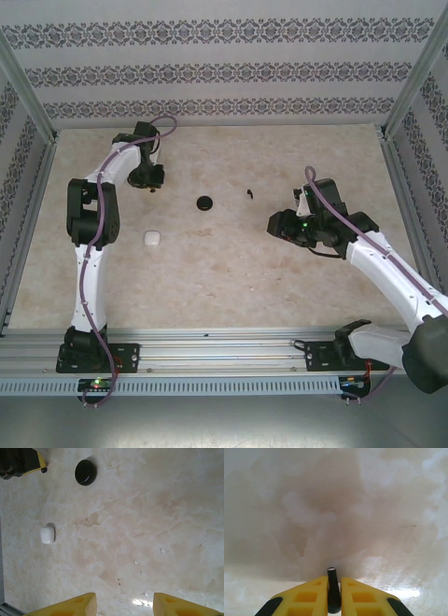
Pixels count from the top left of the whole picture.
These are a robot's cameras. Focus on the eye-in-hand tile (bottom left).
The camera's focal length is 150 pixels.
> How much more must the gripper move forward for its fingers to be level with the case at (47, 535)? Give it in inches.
That'd be 11.0 inches.
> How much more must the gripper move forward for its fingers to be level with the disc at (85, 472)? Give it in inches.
That'd be 10.0 inches.
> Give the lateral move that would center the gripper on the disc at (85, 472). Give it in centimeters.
7.4 centimeters left, more or less.
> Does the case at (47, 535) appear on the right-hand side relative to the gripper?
no
